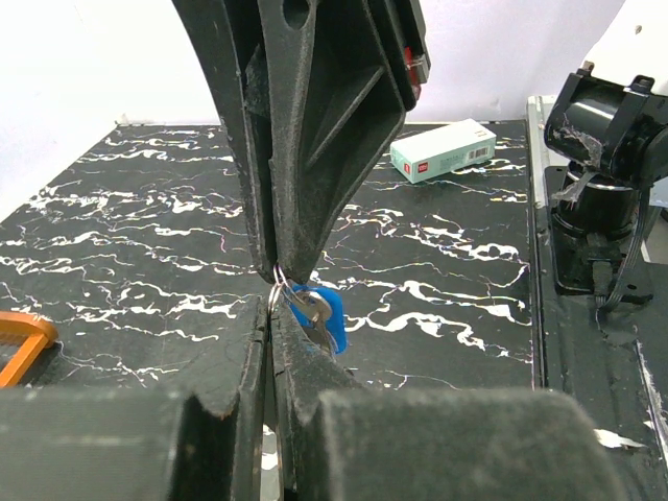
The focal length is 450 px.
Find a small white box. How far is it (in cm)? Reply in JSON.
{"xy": [435, 151], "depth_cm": 54.4}
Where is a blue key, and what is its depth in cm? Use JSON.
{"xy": [334, 324], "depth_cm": 16.1}
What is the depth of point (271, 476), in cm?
31.7
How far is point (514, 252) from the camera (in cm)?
43.7
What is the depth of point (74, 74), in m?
0.794
